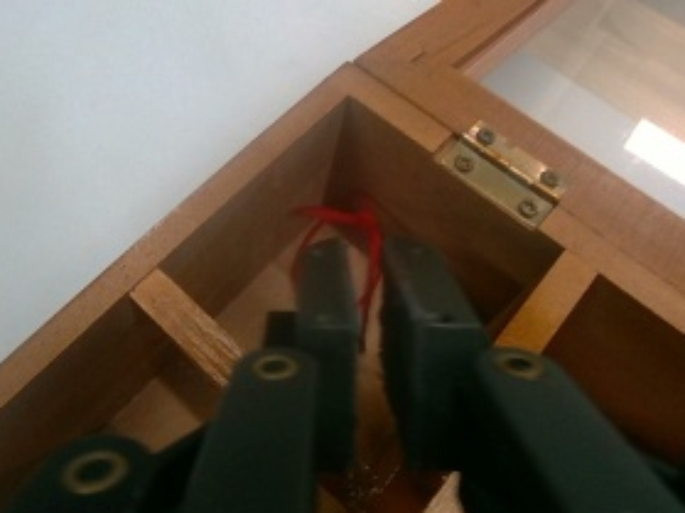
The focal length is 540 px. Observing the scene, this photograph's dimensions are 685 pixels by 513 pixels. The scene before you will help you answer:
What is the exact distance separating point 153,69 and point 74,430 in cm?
12.6

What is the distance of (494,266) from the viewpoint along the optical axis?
0.406 feet

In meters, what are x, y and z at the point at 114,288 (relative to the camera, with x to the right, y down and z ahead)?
(-0.042, 0.006, 0.097)

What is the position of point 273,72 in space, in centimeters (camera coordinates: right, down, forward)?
(-2.5, -6.5, 18.7)

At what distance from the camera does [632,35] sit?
8.34 inches

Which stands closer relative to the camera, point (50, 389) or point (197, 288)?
point (50, 389)

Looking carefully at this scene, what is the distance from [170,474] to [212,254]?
0.204ft

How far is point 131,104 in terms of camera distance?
0.583ft

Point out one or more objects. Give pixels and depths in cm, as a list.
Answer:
- brass hinge [499,173]: 11.4 cm

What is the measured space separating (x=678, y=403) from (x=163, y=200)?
144 mm

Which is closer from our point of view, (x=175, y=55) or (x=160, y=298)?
(x=160, y=298)

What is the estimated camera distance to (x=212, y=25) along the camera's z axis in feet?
0.635

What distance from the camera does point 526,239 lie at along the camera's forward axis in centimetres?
11.1

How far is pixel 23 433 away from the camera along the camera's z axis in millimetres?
99

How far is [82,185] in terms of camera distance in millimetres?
165

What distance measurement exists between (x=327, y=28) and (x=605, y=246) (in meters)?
0.135

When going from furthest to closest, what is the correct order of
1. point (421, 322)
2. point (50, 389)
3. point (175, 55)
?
1. point (175, 55)
2. point (50, 389)
3. point (421, 322)

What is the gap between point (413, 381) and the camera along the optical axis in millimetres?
76
